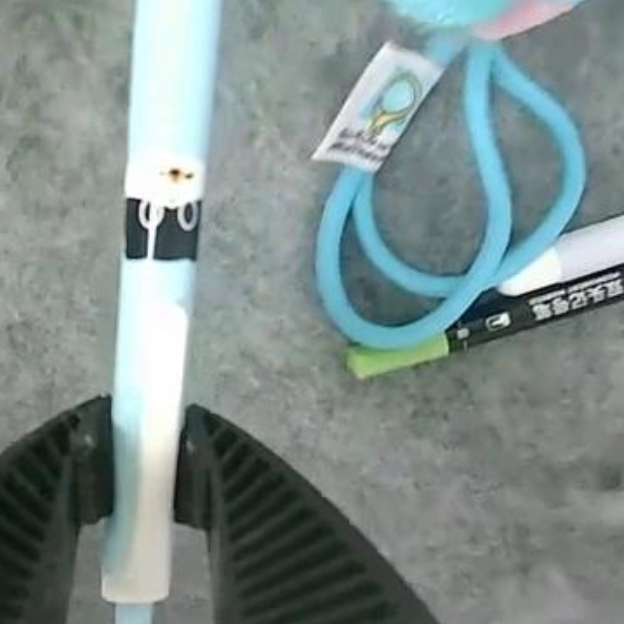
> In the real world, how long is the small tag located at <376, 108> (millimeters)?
31 millimeters
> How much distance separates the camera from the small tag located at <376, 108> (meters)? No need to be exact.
0.19 meters
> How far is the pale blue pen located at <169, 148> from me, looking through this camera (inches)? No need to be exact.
5 inches
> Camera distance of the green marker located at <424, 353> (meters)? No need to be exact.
0.22 meters
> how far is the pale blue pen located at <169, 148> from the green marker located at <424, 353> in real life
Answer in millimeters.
127 millimeters
